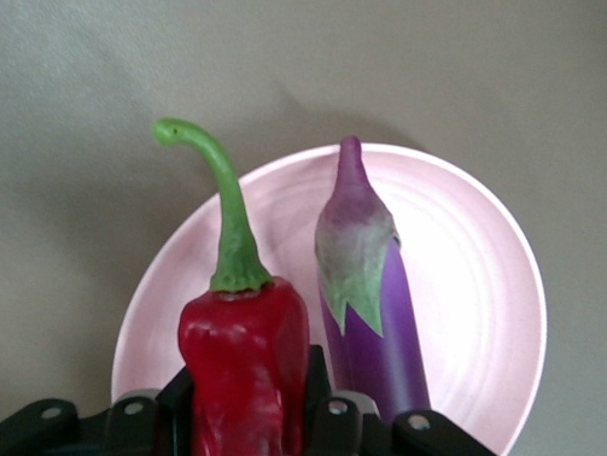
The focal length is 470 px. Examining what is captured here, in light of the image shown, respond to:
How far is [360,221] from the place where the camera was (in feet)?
0.570

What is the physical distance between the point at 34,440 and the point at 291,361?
0.208ft

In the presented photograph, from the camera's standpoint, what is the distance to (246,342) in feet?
0.402

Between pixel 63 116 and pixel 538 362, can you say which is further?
pixel 538 362

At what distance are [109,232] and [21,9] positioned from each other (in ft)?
0.295

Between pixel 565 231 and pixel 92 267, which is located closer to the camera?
pixel 92 267

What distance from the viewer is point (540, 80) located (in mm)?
236

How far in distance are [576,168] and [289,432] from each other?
0.217 meters

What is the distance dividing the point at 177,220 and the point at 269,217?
3.9 centimetres

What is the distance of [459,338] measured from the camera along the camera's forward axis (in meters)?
0.246

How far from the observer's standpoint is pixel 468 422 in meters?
0.248

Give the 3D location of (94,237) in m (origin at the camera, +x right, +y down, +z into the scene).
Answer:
(-0.086, 0.004, 0.189)

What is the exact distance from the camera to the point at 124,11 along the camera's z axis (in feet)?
0.578

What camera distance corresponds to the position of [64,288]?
0.190 m

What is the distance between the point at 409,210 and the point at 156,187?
0.375 feet

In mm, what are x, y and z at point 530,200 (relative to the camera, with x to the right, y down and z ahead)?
(120, -14, 250)

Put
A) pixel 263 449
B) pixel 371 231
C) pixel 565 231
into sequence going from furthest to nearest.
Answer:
pixel 565 231
pixel 371 231
pixel 263 449

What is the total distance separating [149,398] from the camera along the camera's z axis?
0.119m

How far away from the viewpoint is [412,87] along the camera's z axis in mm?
217

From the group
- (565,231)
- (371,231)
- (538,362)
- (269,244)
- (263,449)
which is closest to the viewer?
(263,449)

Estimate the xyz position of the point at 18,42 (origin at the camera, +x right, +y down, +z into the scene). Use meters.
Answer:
(-0.106, -0.069, 0.168)

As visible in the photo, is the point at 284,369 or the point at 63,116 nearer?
the point at 284,369

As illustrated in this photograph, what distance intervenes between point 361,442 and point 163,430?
47mm
